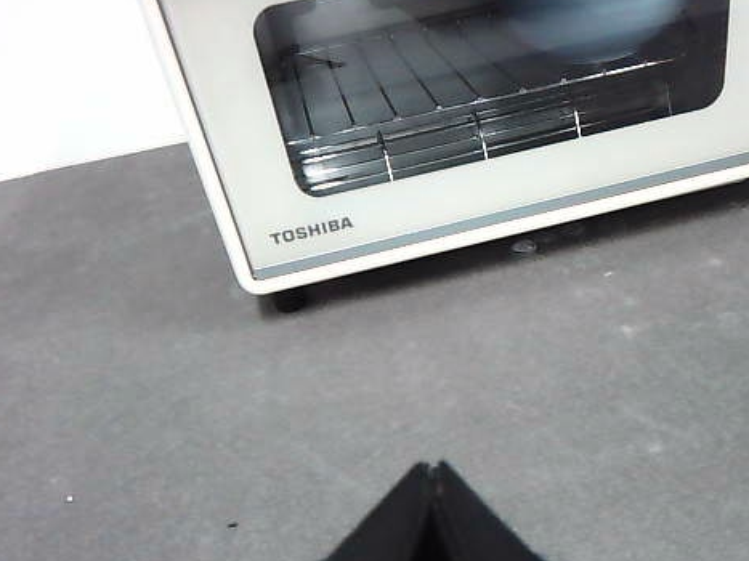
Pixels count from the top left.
### Seen from my wrist camera, is the oven @ (515, 98) above or below my line, and how far, in metres? Round it.
Jog 0.06 meters up.

### Side offset from my fingertips to the oven @ (515, 98), in metres? Round it.
About 0.04 meters right.

### fingertips to the oven @ (515, 98), forward component along the approach axis only, in metres? Round it.
0.26 meters.

